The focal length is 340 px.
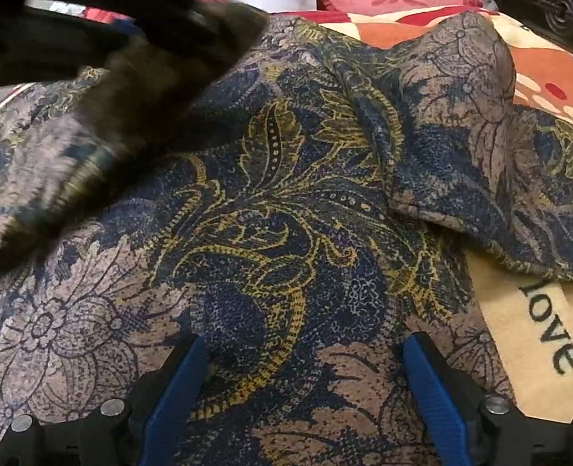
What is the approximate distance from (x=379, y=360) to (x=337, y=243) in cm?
5.2

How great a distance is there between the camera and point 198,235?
0.494 feet

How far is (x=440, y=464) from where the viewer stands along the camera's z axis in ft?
0.257

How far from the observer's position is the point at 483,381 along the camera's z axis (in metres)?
0.095

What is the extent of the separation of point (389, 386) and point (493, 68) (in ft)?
0.546

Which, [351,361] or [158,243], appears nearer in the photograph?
[351,361]

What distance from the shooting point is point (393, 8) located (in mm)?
613

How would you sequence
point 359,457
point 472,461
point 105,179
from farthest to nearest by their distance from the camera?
point 105,179
point 359,457
point 472,461

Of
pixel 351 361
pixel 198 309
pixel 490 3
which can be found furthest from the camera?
pixel 490 3

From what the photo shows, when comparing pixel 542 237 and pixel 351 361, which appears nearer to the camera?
pixel 351 361

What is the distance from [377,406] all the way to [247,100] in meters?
0.174

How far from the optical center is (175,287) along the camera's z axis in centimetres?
13.5

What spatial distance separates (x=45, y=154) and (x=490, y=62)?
0.293 m

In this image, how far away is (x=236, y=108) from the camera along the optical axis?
0.192 m

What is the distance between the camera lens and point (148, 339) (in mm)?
121

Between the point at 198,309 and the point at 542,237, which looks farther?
the point at 542,237

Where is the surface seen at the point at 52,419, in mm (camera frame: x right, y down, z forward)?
(-97, 73, 99)

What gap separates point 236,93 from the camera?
7.78 inches

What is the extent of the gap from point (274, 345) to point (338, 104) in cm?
13.6

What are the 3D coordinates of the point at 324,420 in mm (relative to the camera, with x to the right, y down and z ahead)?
(11, 58, 95)

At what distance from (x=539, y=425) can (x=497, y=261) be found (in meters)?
0.100

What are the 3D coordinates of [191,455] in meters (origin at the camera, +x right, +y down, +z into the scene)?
(-0.032, 0.071, 0.091)

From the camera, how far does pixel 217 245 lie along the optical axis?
0.146m
